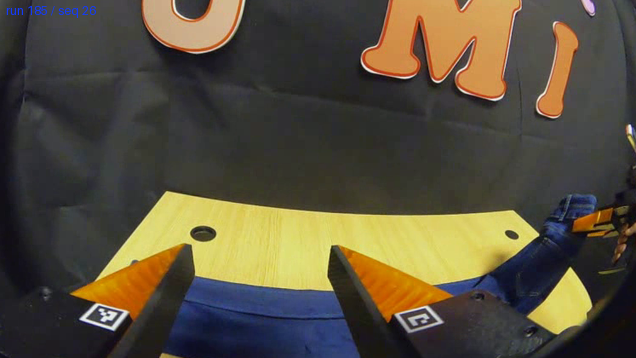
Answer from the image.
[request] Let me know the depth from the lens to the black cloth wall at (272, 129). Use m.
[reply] around 0.473 m
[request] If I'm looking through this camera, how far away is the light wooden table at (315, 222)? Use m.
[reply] around 0.607 m
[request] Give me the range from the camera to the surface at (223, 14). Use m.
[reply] around 0.301 m
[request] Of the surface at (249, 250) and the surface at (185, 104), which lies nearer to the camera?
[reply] the surface at (185, 104)
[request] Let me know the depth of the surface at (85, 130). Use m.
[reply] around 0.389 m
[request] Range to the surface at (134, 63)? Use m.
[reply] around 0.338 m
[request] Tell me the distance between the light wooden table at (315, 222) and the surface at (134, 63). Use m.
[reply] around 0.516 m
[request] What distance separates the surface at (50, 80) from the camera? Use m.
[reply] around 0.289 m
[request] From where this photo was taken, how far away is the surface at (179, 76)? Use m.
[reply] around 0.373 m
